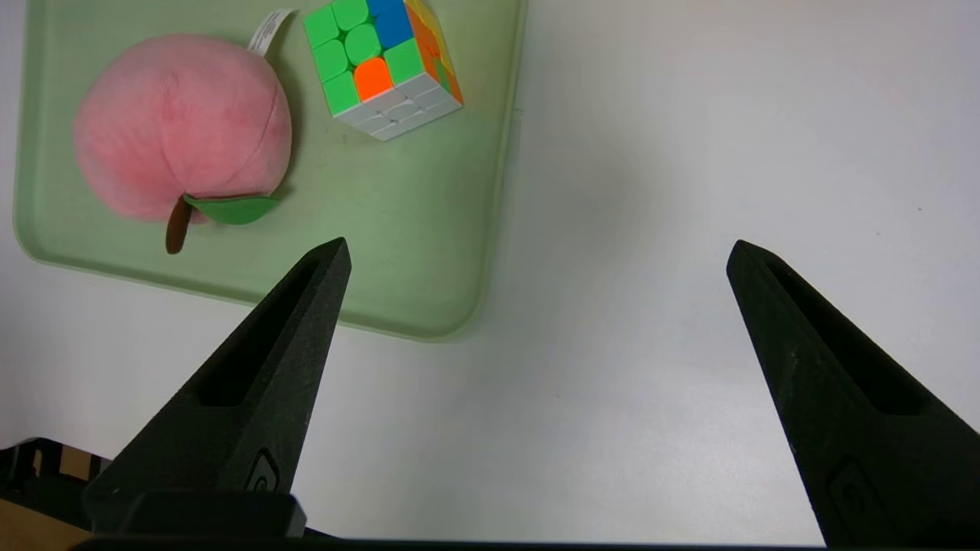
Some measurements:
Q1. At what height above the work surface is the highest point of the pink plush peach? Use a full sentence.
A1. The top of the pink plush peach is 0.089 metres above the work surface.

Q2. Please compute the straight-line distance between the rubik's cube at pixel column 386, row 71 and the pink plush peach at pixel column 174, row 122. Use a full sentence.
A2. In the real scene, the rubik's cube at pixel column 386, row 71 and the pink plush peach at pixel column 174, row 122 are separated by 0.112 metres, point to point.

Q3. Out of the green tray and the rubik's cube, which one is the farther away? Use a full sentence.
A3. Of the green tray and the rubik's cube, the camera is farther from the green tray.

